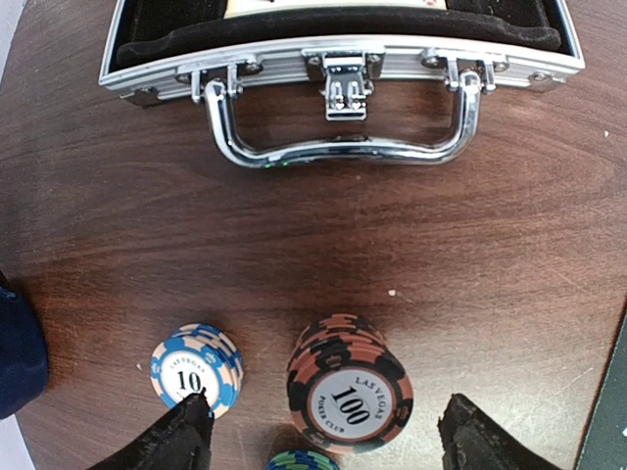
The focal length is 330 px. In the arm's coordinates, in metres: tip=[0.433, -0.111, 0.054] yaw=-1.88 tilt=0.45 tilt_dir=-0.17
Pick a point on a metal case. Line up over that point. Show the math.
Metal case: at (471, 68)
Where the gripper would land: (326, 411)
Offset right in the image ≈ 0.054 m
Offset up in the image ≈ 0.120 m
Image right, in the arm's axes = (cos(yaw), sin(yaw)) = (cos(-1.88), sin(-1.88)) = (-0.304, -0.953)
Image up, in the arm's axes = (-sin(yaw), cos(yaw)) = (0.953, -0.304)
Move = offset right × image right + offset up × image up = 0.054 × (-0.304, -0.953) + 0.120 × (0.953, -0.304) = (0.098, -0.088) m
New position = tip + move = (0.433, -0.111) + (0.098, -0.088) = (0.531, -0.199) m
Distance to move = √(0.098² + (-0.088)²) = 0.132 m
Lined up before moving (within 0.02 m)? 0.132 ≥ 0.02, so no
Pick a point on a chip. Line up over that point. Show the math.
Chip: at (349, 387)
Where the gripper would land: (326, 411)
Offset right in the image ≈ 0.006 m
Offset up in the image ≈ 0.009 m
Image right, in the arm's axes = (cos(yaw), sin(yaw)) = (cos(-1.88), sin(-1.88)) = (-0.304, -0.953)
Image up, in the arm's axes = (-sin(yaw), cos(yaw)) = (0.953, -0.304)
Move = offset right × image right + offset up × image up = 0.006 × (-0.304, -0.953) + 0.009 × (0.953, -0.304) = (0.007, -0.008) m
New position = tip + move = (0.433, -0.111) + (0.007, -0.008) = (0.440, -0.119) m
Distance to move = √(0.007² + (-0.008)²) = 0.011 m
Lined up before moving (within 0.02 m)? 0.011 < 0.02, so yes
